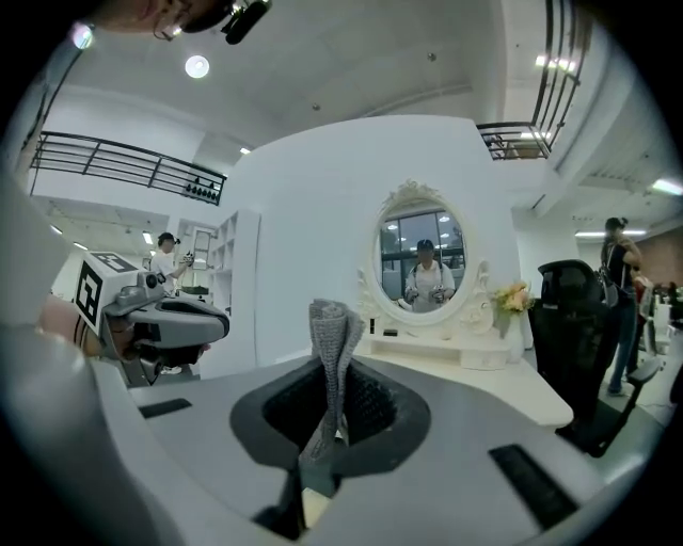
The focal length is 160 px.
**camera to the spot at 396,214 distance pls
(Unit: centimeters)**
Its depth is about 81.1 cm.

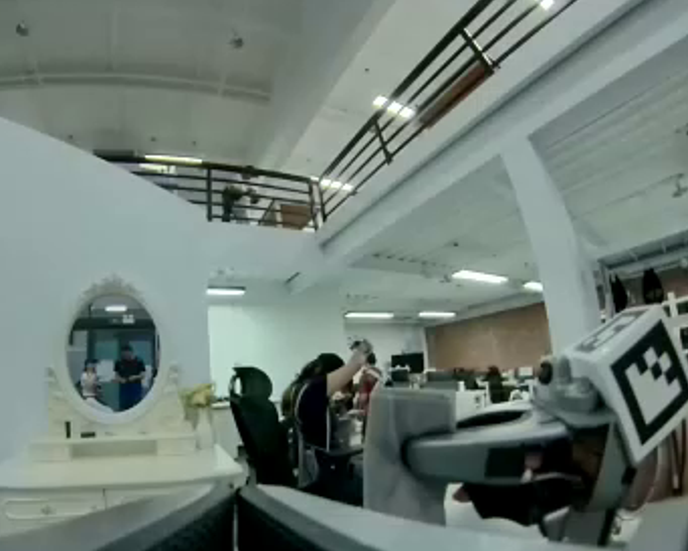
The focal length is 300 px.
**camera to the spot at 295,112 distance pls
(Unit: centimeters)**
Its depth is about 433.6 cm.

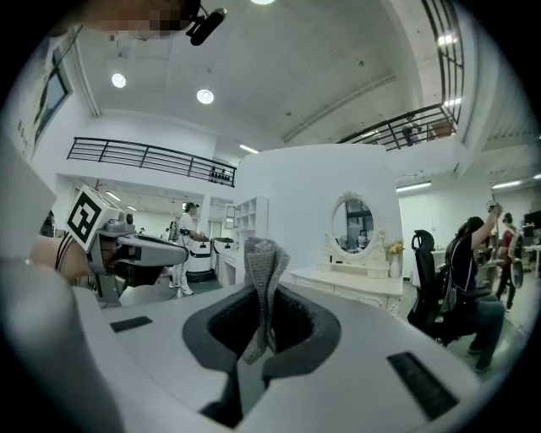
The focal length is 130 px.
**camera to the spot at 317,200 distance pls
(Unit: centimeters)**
Its depth is about 156.3 cm.

